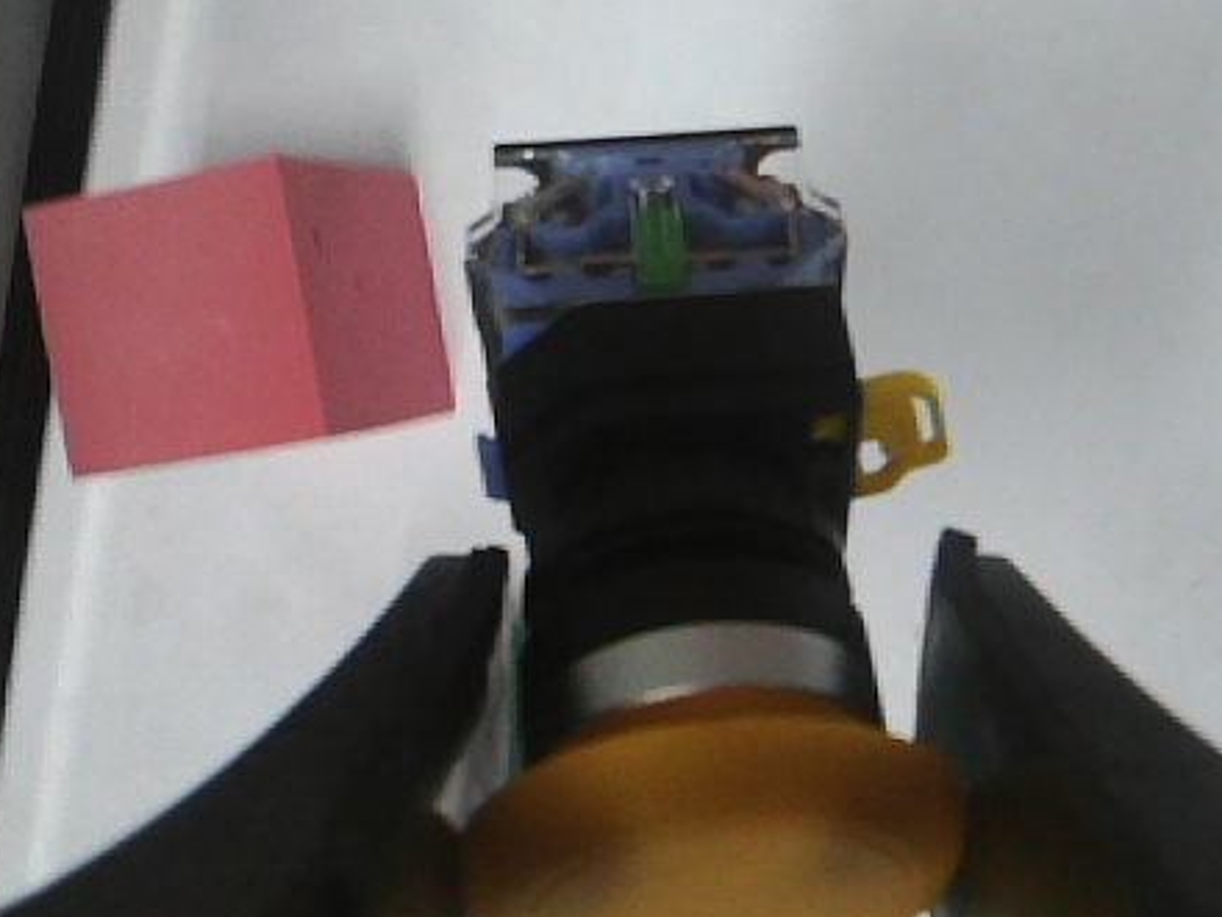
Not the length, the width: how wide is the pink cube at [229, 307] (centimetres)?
5.6 centimeters
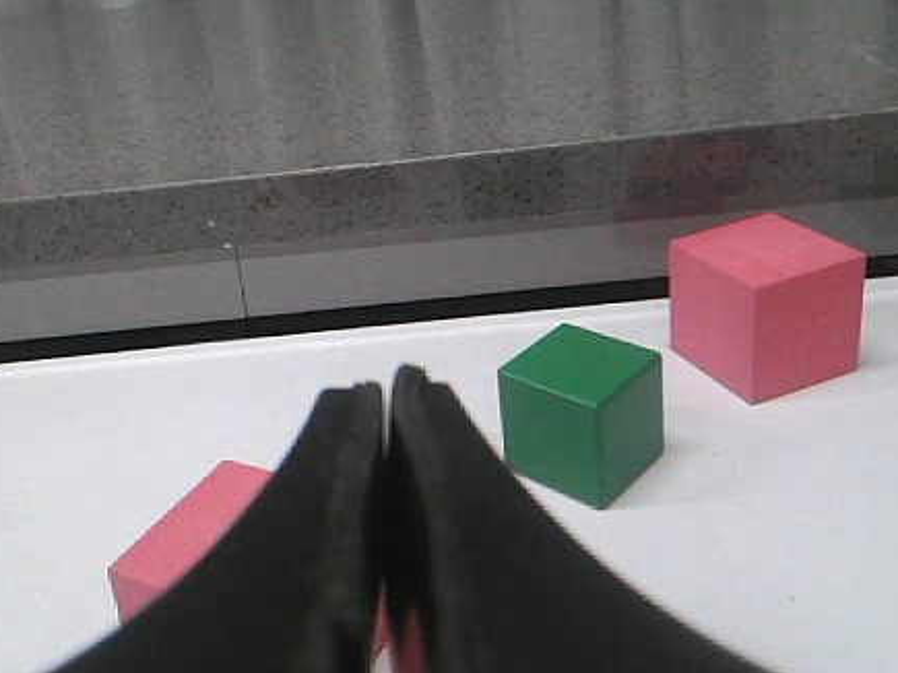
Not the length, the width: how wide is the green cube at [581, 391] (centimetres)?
7.2 centimeters
